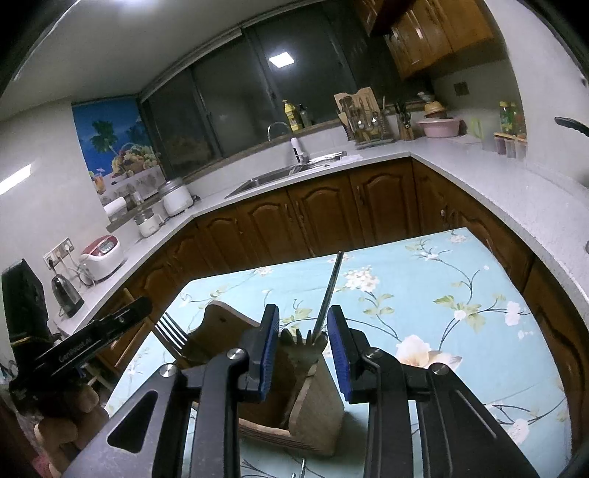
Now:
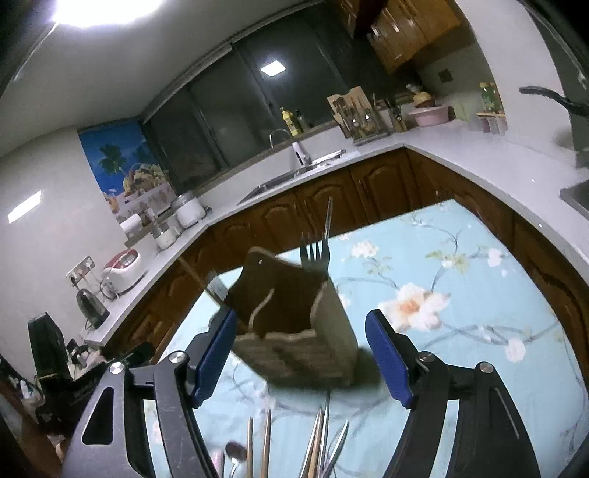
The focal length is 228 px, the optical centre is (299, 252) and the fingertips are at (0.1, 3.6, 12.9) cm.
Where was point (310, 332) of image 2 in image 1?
[286, 432]
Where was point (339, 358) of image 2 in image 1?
[322, 443]
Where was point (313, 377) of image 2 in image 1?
[286, 445]
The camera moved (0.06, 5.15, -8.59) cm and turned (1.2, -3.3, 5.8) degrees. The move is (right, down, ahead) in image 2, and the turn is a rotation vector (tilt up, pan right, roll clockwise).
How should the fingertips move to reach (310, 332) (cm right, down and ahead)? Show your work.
Match in image 1: (286, 432)
Lens distortion: too large to triangulate
Estimated depth ≈ 20.6 cm
Right of the camera ≈ 1.1 cm
Down from the camera ≈ 7.6 cm
From the fingertips = (right, down, depth) − fingertips = (1.1, 7.6, 20.6) − (0.1, 3.6, 12.9) = (1.0, 4.0, 7.7) cm
Between the fingers? no
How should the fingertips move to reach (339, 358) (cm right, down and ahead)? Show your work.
Match in image 1: (322, 443)
Lens distortion: too large to triangulate
Estimated depth ≈ 22.3 cm
Right of the camera ≈ 4.4 cm
Down from the camera ≈ 11.4 cm
From the fingertips = (right, down, depth) − fingertips = (4.4, 11.4, 22.3) − (0.1, 3.6, 12.9) = (4.3, 7.8, 9.4) cm
Between the fingers? no
